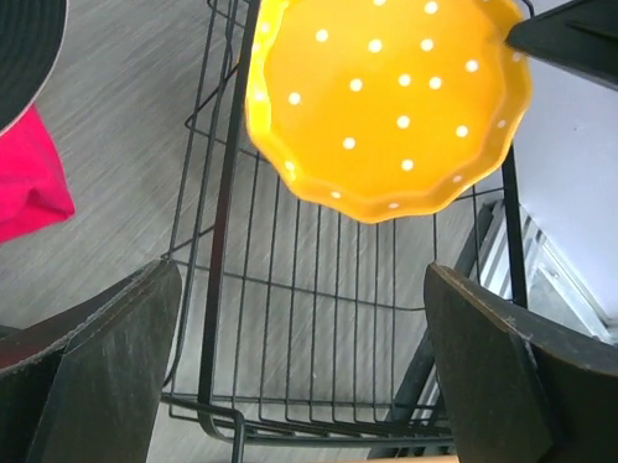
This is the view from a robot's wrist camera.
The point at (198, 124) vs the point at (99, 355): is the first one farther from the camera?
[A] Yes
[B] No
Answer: [A] Yes
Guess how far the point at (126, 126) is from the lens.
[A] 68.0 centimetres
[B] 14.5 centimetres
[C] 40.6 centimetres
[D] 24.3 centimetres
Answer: [C] 40.6 centimetres
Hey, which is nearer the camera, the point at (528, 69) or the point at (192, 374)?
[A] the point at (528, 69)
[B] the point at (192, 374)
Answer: [A] the point at (528, 69)
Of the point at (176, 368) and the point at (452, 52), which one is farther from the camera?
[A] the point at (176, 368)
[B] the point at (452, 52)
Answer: [A] the point at (176, 368)
